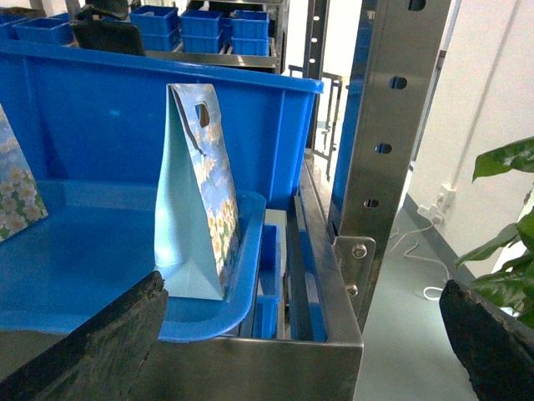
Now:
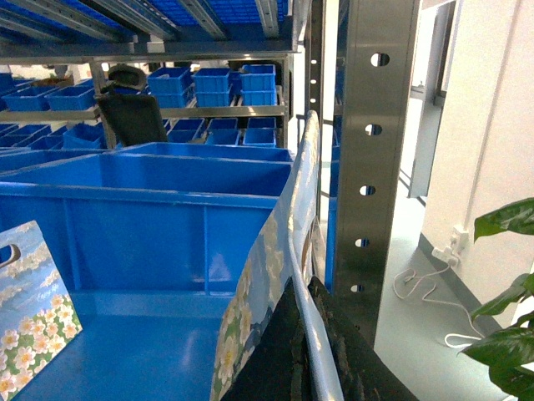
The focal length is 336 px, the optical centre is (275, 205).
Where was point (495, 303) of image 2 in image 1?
[482, 249]
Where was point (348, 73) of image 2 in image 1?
moved
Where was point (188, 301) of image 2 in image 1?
hidden
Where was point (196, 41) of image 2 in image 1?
out of view
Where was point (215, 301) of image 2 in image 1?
hidden
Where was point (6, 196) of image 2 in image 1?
out of view
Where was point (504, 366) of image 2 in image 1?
hidden
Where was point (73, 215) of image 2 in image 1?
[37, 82]
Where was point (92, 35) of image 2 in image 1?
out of view
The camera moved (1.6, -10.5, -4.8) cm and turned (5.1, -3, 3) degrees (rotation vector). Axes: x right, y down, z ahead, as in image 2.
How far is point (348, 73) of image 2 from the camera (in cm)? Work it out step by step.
Same point in image 1: it moved, so can't triangulate
Depth ≈ 23.8 cm
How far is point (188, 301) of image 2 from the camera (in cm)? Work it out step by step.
Same point in image 1: hidden, so can't triangulate
Depth ≈ 47.5 cm
